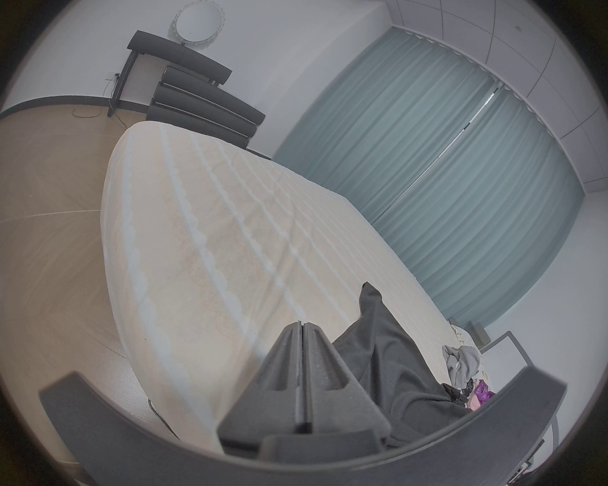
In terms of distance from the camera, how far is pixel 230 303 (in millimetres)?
151

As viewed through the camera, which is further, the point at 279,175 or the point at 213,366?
the point at 279,175

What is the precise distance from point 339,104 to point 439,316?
2366 millimetres

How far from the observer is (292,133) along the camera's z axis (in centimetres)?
199.9

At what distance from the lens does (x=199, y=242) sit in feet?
0.562

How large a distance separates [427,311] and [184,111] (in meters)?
2.390

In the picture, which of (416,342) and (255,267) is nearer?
(255,267)

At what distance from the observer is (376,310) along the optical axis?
0.987ft

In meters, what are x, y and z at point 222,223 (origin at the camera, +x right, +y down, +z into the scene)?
(-0.114, -0.027, 0.216)

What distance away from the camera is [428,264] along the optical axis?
1.346 m

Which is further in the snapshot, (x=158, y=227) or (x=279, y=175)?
(x=279, y=175)

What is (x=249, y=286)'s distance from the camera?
0.589ft

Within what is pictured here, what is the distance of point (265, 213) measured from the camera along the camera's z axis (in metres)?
0.312

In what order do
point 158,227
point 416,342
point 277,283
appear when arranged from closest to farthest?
point 158,227
point 277,283
point 416,342

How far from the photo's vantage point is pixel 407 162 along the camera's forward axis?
4.416ft

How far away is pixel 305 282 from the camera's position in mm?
251

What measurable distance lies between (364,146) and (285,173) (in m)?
1.382

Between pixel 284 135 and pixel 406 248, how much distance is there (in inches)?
81.30

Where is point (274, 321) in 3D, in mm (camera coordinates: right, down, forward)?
(-32, 87, 169)

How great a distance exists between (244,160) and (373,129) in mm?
1688

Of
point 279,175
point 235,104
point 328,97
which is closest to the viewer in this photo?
point 279,175

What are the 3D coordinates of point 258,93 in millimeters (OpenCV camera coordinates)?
(-555, -1850, 1554)

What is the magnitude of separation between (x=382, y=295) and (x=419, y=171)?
59.13 inches
